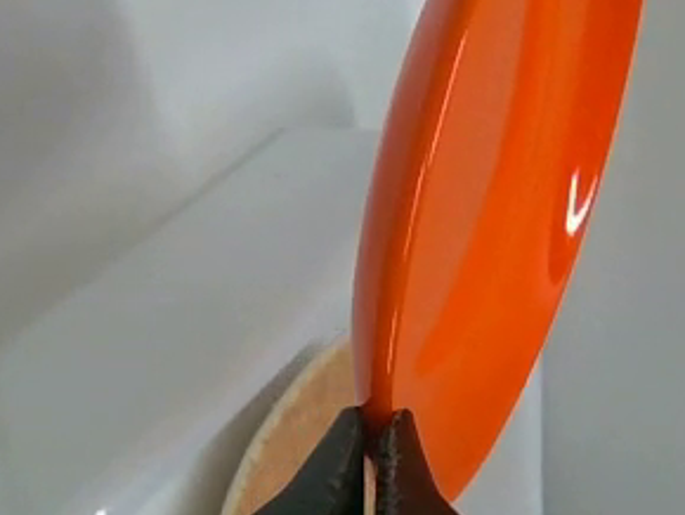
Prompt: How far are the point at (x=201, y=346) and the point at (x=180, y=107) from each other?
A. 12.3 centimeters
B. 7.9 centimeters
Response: A.

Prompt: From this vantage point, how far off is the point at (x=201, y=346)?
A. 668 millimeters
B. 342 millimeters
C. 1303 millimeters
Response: B.

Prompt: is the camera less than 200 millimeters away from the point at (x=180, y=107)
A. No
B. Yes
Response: A.

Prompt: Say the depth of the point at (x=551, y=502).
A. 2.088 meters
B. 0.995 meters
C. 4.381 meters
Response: B.

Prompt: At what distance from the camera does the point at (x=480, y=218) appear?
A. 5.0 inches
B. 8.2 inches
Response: B.

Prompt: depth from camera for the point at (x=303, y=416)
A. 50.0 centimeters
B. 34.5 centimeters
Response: A.

